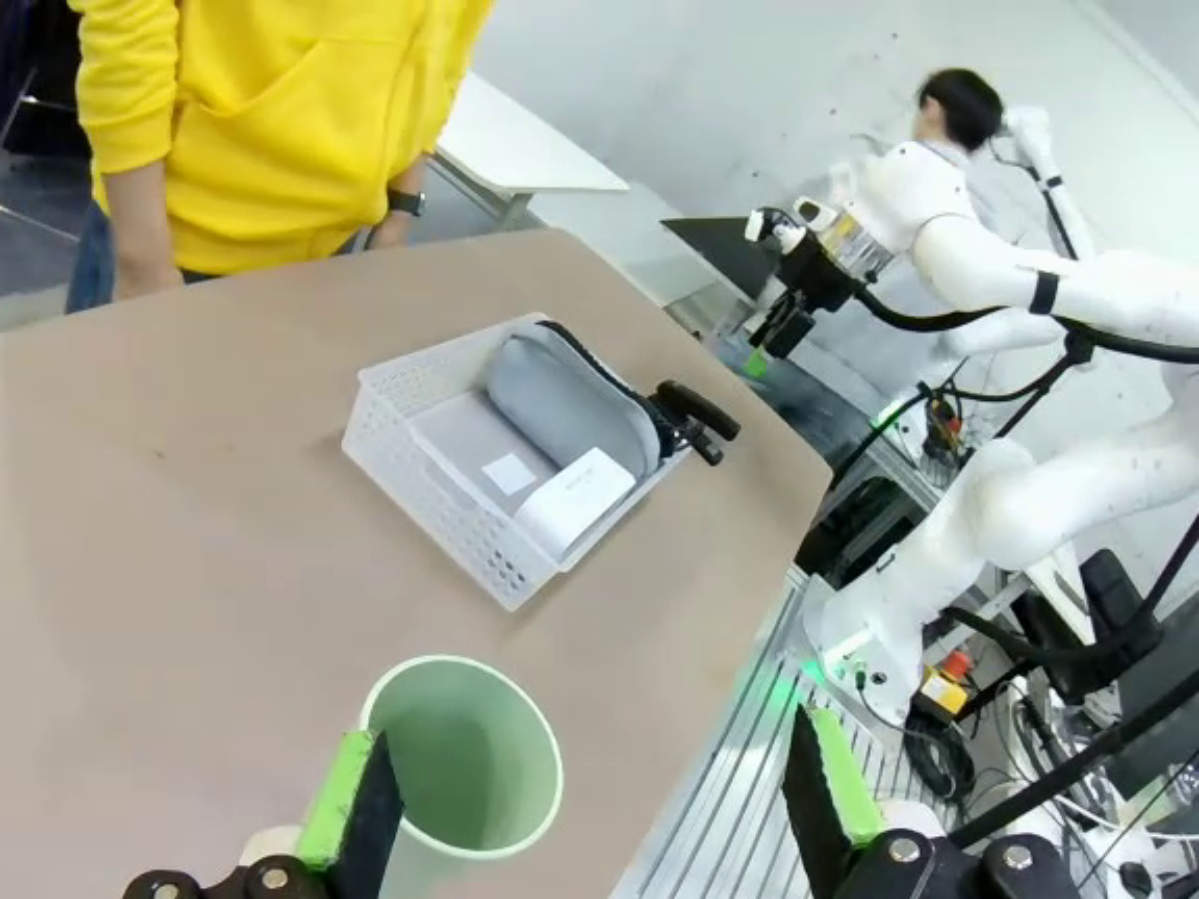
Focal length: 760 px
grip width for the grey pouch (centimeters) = 9.8
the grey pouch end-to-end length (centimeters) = 18.4
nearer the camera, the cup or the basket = cup
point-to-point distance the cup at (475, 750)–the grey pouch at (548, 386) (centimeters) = 43.0
